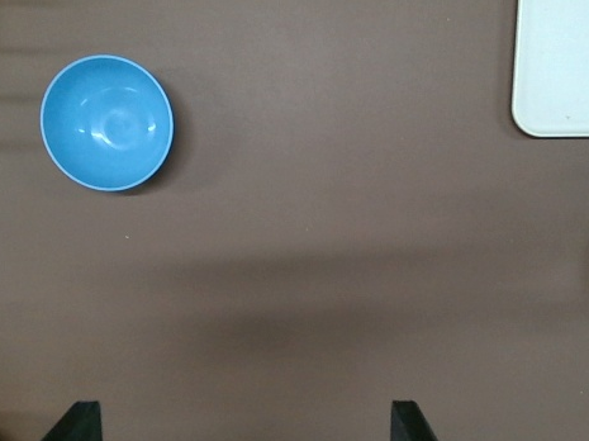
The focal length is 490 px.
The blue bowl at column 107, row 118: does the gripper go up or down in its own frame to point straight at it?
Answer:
Shift up.
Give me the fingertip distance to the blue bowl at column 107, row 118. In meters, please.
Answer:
Distance is 0.438 m.
